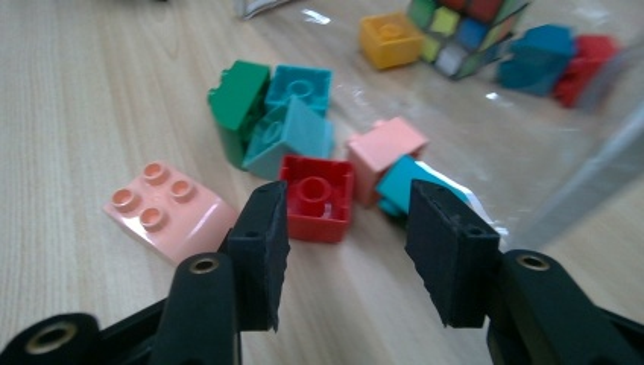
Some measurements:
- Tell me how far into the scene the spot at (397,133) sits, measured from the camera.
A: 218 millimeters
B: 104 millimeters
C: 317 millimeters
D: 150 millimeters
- D
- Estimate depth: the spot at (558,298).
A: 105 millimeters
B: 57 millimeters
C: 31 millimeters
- B
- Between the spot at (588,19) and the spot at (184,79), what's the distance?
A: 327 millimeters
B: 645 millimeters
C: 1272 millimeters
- A
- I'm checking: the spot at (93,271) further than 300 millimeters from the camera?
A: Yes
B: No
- B
